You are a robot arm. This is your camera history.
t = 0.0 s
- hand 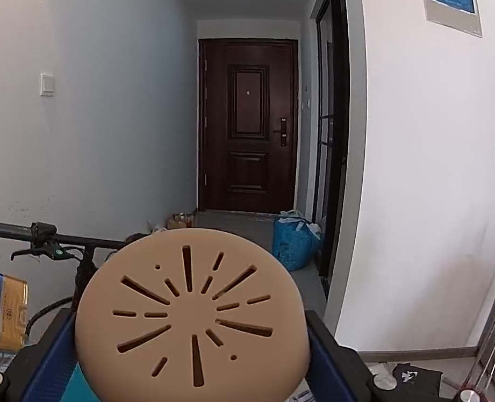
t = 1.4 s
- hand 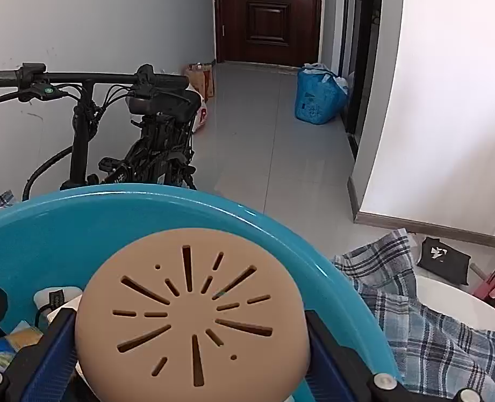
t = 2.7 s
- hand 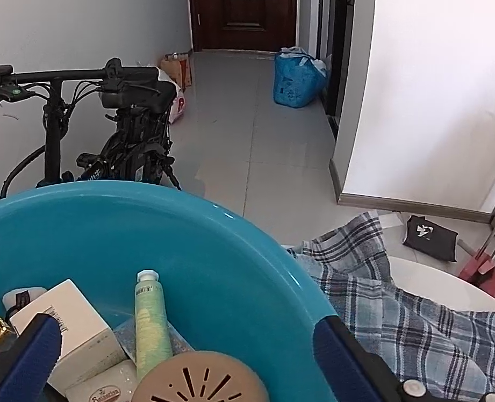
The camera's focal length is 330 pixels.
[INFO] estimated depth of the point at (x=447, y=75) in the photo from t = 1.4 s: 1.08 metres
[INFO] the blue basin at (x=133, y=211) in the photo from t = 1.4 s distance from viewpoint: 0.25 metres
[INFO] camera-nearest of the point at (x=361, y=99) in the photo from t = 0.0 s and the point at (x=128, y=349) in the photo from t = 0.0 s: the point at (x=128, y=349) in the photo from t = 0.0 s
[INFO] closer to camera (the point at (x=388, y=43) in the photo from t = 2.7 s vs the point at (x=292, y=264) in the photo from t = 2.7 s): the point at (x=292, y=264) in the photo from t = 2.7 s
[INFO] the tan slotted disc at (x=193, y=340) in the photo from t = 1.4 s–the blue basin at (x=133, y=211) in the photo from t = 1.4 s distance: 0.17 metres
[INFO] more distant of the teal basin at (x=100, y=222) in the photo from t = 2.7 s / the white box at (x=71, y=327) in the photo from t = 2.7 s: the teal basin
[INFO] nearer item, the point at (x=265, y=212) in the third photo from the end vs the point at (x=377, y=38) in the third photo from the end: the point at (x=377, y=38) in the third photo from the end
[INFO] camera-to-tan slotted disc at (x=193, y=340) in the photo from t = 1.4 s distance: 0.09 metres
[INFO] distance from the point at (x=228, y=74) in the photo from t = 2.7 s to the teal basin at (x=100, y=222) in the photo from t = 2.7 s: 2.98 metres
